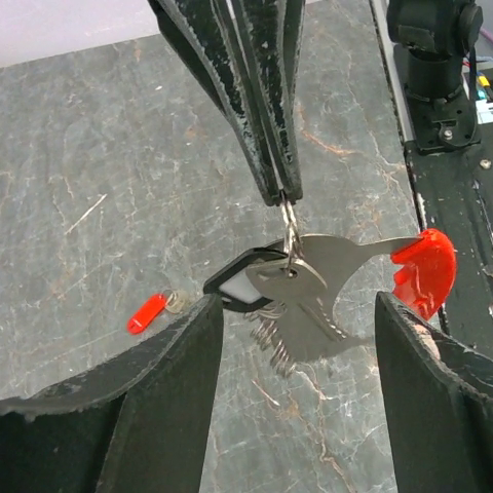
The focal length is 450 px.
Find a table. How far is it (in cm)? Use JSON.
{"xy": [14, 205], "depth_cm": 57.6}
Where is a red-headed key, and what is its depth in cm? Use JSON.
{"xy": [147, 313], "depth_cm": 44.8}
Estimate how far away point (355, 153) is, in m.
0.52
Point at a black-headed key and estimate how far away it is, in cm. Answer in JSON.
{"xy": [242, 289], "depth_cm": 15.9}
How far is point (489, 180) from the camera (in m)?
0.46
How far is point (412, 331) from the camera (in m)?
0.11
